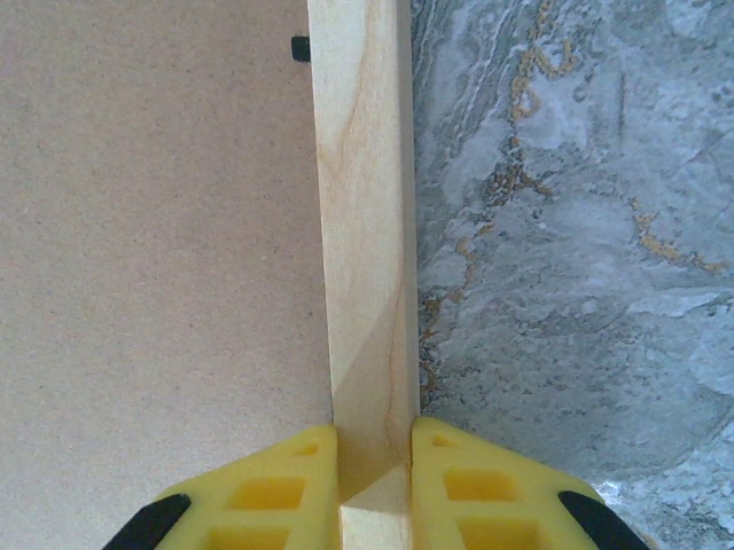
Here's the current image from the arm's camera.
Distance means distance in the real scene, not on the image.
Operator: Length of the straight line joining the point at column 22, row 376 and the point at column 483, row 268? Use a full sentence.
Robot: A string stretched from the point at column 22, row 376 to the point at column 483, row 268 would measure 13.1 cm.
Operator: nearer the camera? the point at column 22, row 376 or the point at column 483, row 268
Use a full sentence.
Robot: Of the point at column 483, row 268 and the point at column 22, row 376, the one nearer the lens is the point at column 483, row 268.
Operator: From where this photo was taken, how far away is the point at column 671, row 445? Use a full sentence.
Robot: By my estimate, the point at column 671, row 445 is 8.7 cm from the camera.
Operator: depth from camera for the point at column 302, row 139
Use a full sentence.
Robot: The range from the camera to the point at column 302, row 139 is 9.3 cm.
